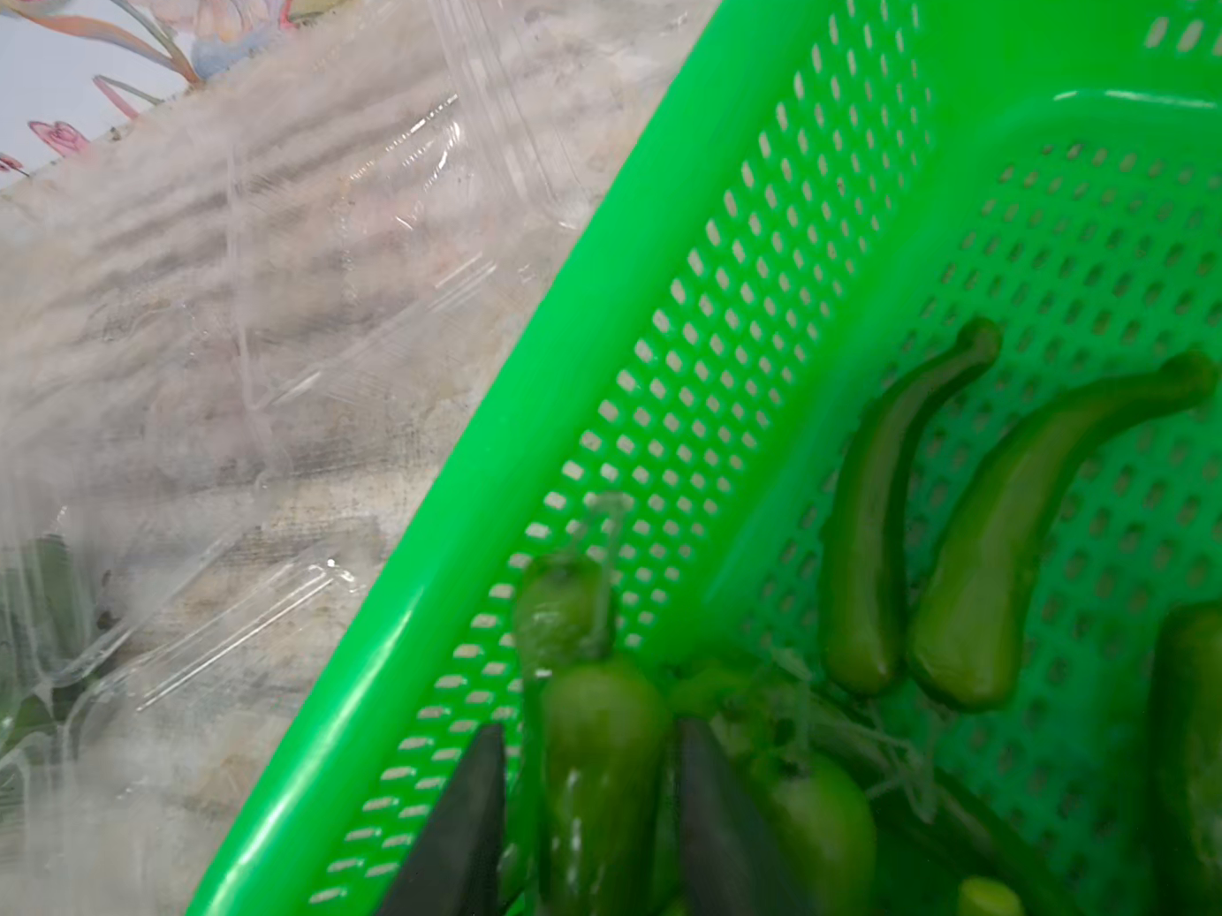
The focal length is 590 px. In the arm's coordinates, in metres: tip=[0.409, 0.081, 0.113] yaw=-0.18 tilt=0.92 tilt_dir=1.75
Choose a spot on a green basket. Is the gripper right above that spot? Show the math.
Green basket: at (394, 653)
Where the gripper would land: (592, 764)
Offset right in the picture ≈ -0.047 m
Offset up in the picture ≈ 0.016 m
Picture right, in the arm's axes = (cos(yaw), sin(yaw)) = (cos(-0.18), sin(-0.18)) = (0.984, -0.179)
Picture up, in the arm's axes = (-sin(yaw), cos(yaw)) = (0.179, 0.984)
Move = offset right × picture right + offset up × picture up = -0.047 × (0.984, -0.179) + 0.016 × (0.179, 0.984) = (-0.043, 0.024) m
Target = tip + move = (0.409, 0.081) + (-0.043, 0.024) = (0.366, 0.105) m
Distance to move = √((-0.043)² + 0.024²) = 0.049 m
Lined up (within 0.02 m)? 0.049 ≥ 0.02, so no
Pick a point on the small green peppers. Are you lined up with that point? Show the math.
Small green peppers: at (982, 542)
Where the gripper would land: (592, 764)
Offset right in the picture ≈ 0.068 m
Offset up in the picture ≈ 0.038 m
Picture right, in the arm's axes = (cos(yaw), sin(yaw)) = (cos(-0.18), sin(-0.18)) = (0.984, -0.179)
Picture up, in the arm's axes = (-sin(yaw), cos(yaw)) = (0.179, 0.984)
Move = offset right × picture right + offset up × picture up = 0.068 × (0.984, -0.179) + 0.038 × (0.179, 0.984) = (0.074, 0.025) m
Target = tip + move = (0.409, 0.081) + (0.074, 0.025) = (0.483, 0.106) m
Distance to move = √(0.074² + 0.025²) = 0.078 m
Lined up (within 0.02 m)? 0.078 ≥ 0.02, so no
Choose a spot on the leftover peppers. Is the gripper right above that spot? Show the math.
Leftover peppers: at (36, 595)
Where the gripper would land: (592, 764)
Offset right in the picture ≈ -0.423 m
Offset up in the picture ≈ 0.052 m
Picture right, in the arm's axes = (cos(yaw), sin(yaw)) = (cos(-0.18), sin(-0.18)) = (0.984, -0.179)
Picture up, in the arm's axes = (-sin(yaw), cos(yaw)) = (0.179, 0.984)
Move = offset right × picture right + offset up × picture up = -0.423 × (0.984, -0.179) + 0.052 × (0.179, 0.984) = (-0.407, 0.127) m
Target = tip + move = (0.409, 0.081) + (-0.407, 0.127) = (0.002, 0.208) m
Distance to move = √((-0.407)² + 0.127²) = 0.426 m
Lined up (within 0.02 m)? 0.426 ≥ 0.02, so no
